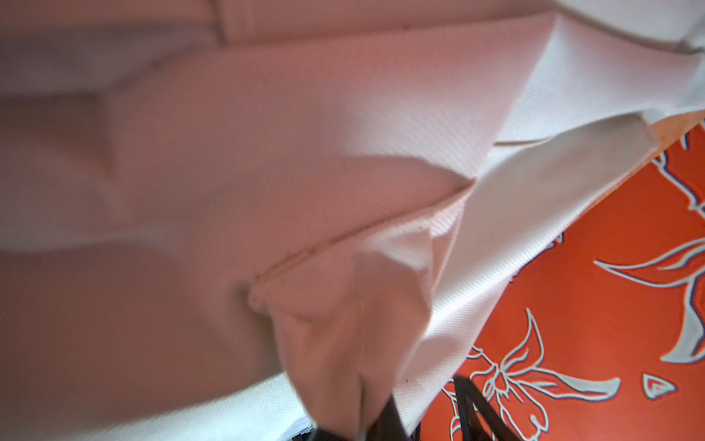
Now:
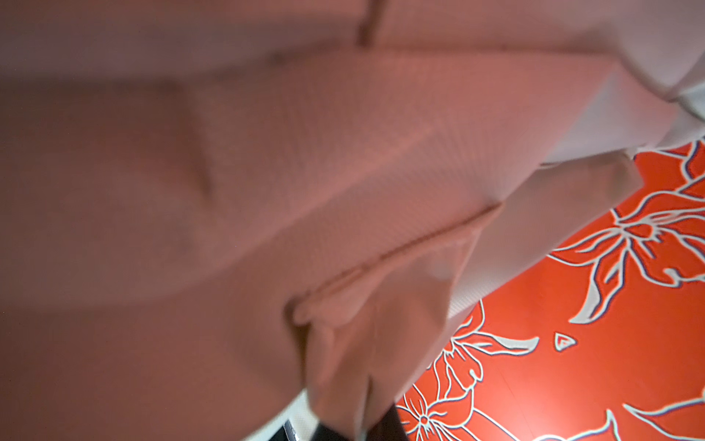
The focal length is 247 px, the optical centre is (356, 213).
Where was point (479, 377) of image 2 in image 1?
[544, 426]
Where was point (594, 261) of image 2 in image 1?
[687, 281]
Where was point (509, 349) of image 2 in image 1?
[581, 393]
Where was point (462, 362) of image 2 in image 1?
[520, 405]
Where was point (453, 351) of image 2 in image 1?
[507, 390]
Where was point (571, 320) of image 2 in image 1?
[664, 358]
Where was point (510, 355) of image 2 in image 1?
[583, 400]
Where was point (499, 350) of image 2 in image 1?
[566, 392]
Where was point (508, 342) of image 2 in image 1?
[578, 383]
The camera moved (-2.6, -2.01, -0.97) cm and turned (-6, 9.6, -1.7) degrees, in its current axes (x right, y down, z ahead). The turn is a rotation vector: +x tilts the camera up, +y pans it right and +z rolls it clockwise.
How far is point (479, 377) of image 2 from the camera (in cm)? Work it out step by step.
Same point in image 1: (544, 426)
Lens distortion: small, but non-square pixels can throw off triangulation
Depth ≈ 63.3 cm
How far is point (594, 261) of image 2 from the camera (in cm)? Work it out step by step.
Same point in image 1: (687, 281)
Lens distortion: small
Without the rotation = (687, 281) rotated by (6, -9.6, 1.7) degrees = (585, 252)
Shift in x = 585 - 594 = -9 px, too small to triangulate
Depth ≈ 51.8 cm
